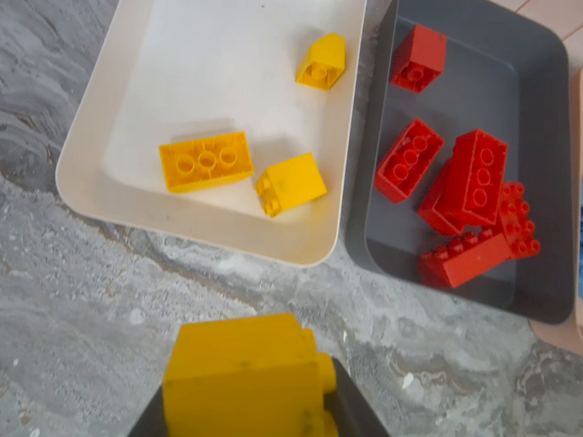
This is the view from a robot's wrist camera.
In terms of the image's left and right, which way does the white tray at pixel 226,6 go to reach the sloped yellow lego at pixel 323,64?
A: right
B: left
A

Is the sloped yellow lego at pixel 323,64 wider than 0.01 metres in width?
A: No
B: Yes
B

